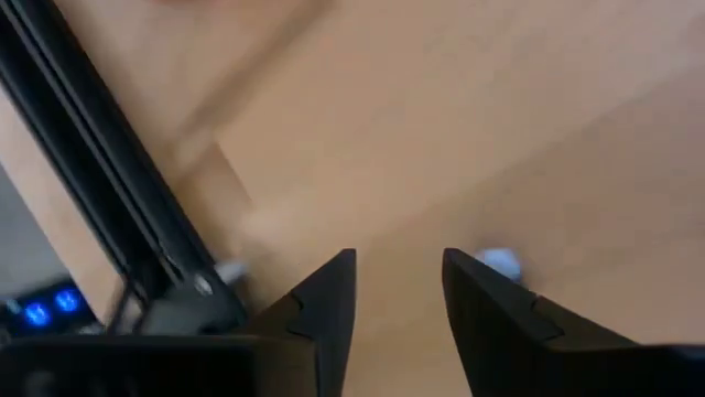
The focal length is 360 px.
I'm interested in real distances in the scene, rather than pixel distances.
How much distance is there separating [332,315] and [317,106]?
0.12 meters

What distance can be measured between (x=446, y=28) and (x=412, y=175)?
0.06 meters

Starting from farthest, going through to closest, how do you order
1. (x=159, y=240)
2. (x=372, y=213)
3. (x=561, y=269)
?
1. (x=159, y=240)
2. (x=372, y=213)
3. (x=561, y=269)

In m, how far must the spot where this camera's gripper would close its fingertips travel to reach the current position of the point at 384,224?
0.06

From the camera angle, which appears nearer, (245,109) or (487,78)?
(487,78)

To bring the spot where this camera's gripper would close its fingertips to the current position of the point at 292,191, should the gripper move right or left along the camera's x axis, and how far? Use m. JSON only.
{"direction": "left", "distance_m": 0.043}

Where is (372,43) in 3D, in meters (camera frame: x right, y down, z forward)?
(0.007, -0.066, 0.148)

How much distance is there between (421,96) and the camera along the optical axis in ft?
0.48

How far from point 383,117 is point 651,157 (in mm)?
97

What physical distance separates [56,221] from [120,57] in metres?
0.14

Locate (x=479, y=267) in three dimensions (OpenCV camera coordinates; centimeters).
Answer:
(3.0, 1.6, 8.8)

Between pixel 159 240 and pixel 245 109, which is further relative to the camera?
pixel 159 240

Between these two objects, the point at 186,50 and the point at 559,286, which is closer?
the point at 559,286

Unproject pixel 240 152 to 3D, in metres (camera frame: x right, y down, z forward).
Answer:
(-0.062, -0.026, 0.192)

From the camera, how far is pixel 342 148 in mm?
167

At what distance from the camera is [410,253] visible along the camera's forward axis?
167mm

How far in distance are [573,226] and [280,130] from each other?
5.35 inches

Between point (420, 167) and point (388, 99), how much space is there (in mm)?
32

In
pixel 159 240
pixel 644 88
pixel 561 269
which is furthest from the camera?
pixel 159 240

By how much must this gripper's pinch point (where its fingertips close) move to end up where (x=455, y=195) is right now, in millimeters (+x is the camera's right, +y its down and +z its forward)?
(32, -22, 42)

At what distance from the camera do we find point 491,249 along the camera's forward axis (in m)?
0.15

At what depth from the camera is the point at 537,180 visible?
0.14 meters

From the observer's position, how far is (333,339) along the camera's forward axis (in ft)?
0.22

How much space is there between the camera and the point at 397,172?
15.9 cm

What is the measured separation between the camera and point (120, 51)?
20.8 centimetres

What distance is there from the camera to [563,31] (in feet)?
0.39

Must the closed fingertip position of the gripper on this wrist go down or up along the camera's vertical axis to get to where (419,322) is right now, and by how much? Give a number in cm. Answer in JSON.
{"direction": "down", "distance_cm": 4.0}
